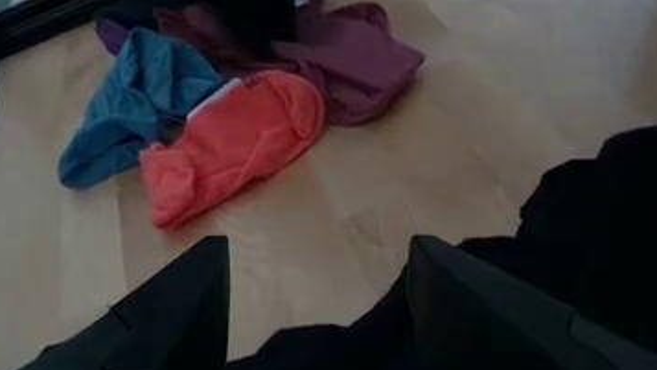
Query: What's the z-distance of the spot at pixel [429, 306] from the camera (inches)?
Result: 3.8
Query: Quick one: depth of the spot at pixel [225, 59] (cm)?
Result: 42.0
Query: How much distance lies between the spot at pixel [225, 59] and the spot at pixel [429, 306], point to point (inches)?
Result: 13.9
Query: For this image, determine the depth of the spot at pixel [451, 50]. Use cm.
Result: 42.2
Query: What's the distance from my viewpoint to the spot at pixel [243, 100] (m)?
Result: 0.383
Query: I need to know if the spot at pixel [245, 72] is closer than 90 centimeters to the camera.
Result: yes
